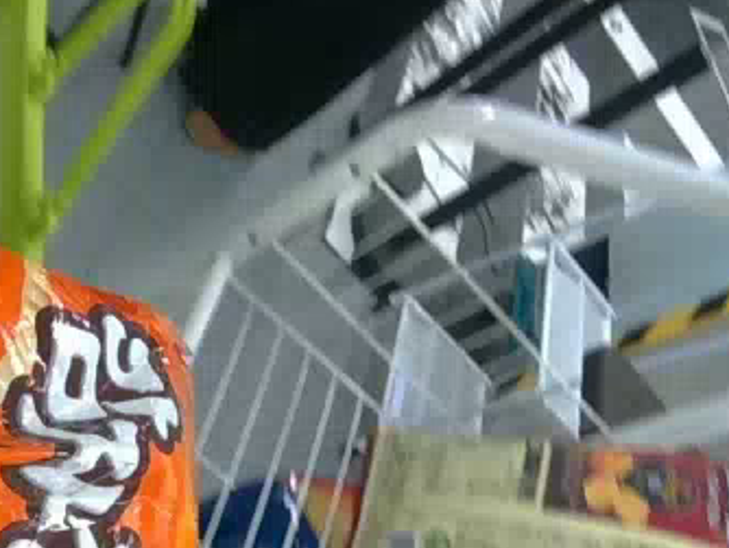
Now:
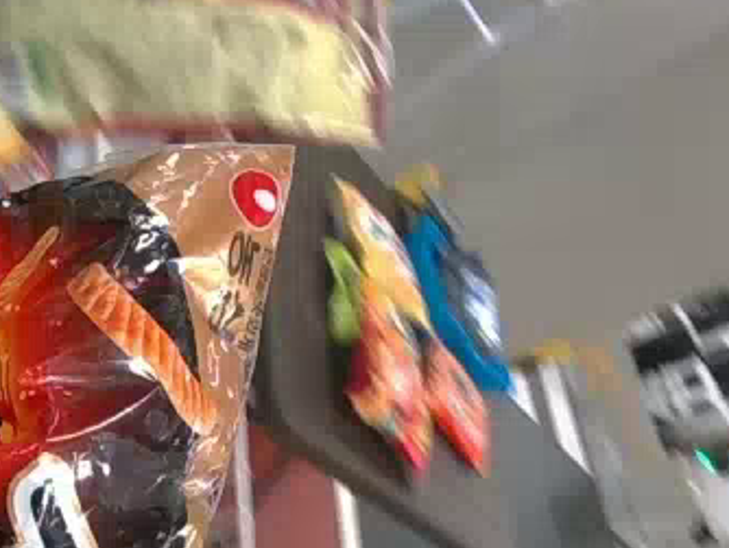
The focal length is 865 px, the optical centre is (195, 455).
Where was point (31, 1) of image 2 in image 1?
[435, 480]
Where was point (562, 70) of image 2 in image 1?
out of view
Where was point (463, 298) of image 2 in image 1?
out of view
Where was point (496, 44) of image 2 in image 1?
out of view
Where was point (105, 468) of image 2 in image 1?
out of view
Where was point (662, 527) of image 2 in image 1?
out of view
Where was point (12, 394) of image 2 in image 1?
out of view
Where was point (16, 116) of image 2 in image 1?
out of view
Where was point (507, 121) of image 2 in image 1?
out of view
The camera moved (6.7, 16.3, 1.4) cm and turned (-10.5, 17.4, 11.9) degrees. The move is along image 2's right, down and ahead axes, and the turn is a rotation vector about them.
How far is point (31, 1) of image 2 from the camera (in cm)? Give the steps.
Same point in image 1: (435, 480)
Lens distortion: too large to triangulate
Depth ≈ 47.1 cm
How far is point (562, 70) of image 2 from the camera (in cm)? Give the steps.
Same point in image 1: out of view, so can't triangulate
Depth ≈ 159.1 cm
